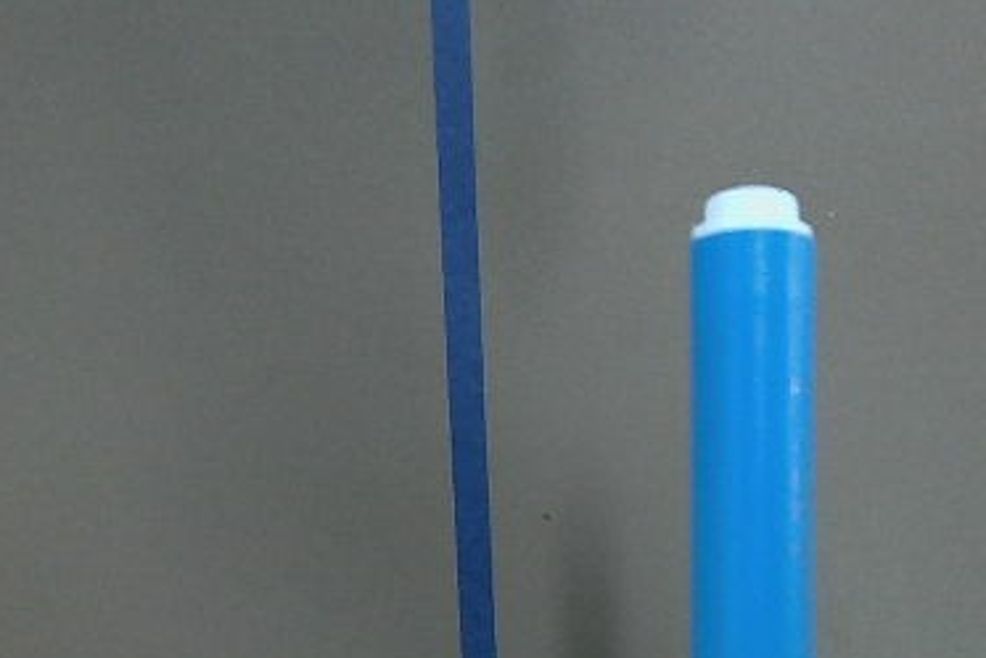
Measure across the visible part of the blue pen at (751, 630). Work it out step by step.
Physical span ≈ 1.3 cm
Endpoints: (693, 630), (812, 630)
Apparent span = 812 - 693 = 119 px
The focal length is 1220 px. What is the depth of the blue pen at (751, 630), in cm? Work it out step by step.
Distance = focal length × physical span / apparent span = 1220 × 1.3 / 119 = 13.3 cm
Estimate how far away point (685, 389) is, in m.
0.34
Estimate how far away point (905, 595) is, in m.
0.35
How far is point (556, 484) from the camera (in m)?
0.34
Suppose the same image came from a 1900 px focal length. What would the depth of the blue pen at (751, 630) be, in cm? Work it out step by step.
Distance = focal length × physical span / apparent span = 1900 × 1.3 / 119 = 20.8 cm
